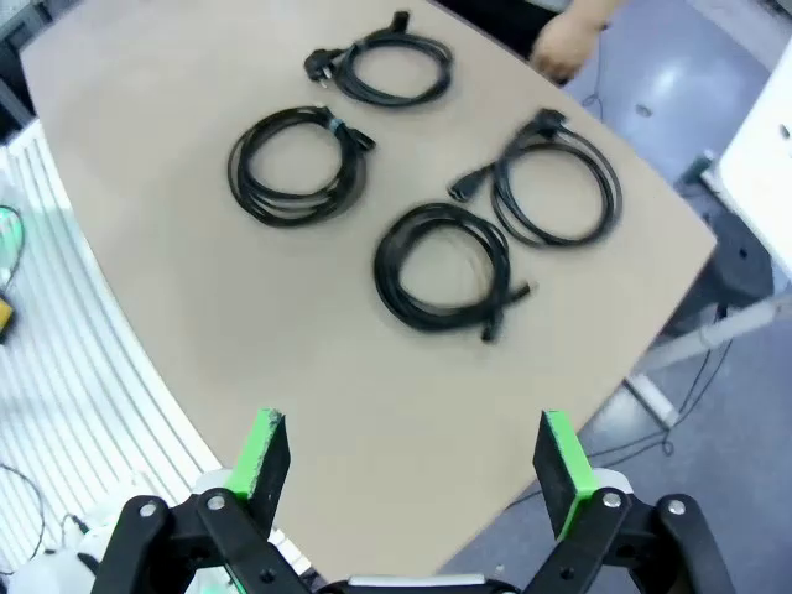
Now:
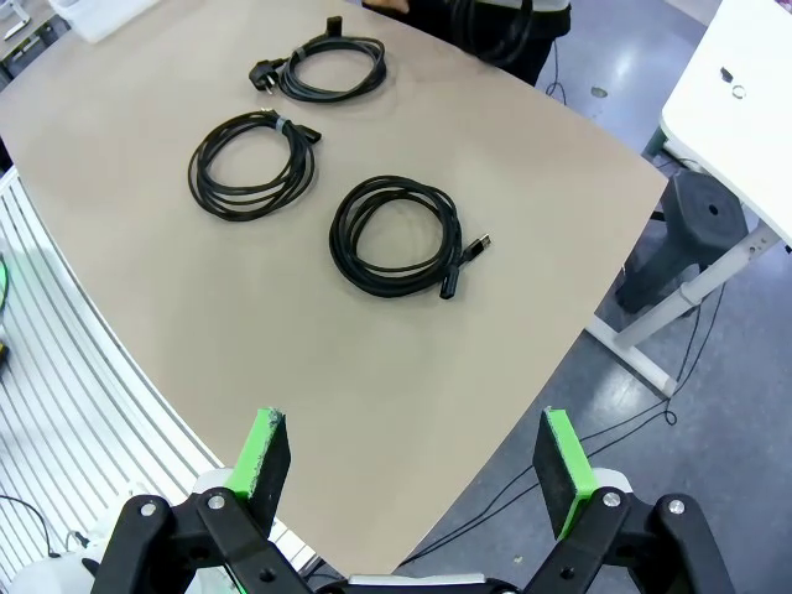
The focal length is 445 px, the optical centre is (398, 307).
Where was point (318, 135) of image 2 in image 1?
[372, 143]
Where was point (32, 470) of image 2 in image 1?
[33, 442]
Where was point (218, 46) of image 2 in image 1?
[270, 23]
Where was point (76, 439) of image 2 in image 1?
[81, 418]
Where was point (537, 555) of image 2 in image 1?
[518, 565]
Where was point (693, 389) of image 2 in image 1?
[693, 423]
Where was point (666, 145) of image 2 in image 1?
[703, 175]
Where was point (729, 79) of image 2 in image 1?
[786, 137]
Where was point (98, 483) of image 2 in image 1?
[101, 465]
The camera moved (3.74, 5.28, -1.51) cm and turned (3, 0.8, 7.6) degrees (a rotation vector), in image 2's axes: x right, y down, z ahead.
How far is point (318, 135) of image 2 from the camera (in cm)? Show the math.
In image 1: (372, 143)
Lens distortion: too large to triangulate
Depth ≈ 50.5 cm
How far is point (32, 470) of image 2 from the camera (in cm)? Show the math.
In image 1: (33, 442)
Lens distortion: too large to triangulate
Depth ≈ 49.8 cm
